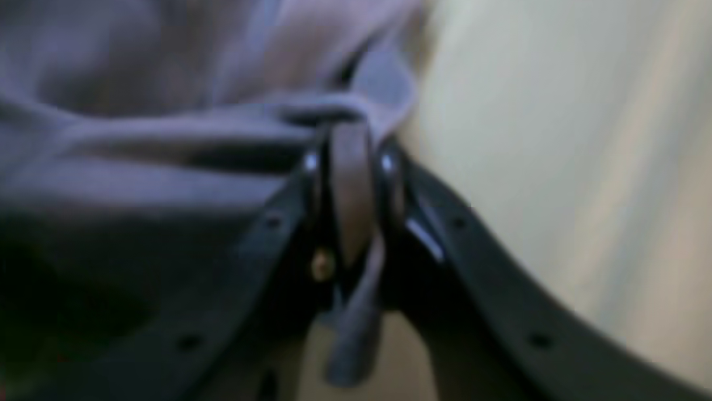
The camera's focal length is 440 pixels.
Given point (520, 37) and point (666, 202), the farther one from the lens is point (520, 37).
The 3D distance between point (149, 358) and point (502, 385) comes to 45 mm.
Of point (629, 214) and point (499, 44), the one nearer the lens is point (629, 214).
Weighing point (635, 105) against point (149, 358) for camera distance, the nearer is point (149, 358).
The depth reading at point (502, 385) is 59 mm.
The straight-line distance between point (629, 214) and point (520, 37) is 114 mm.
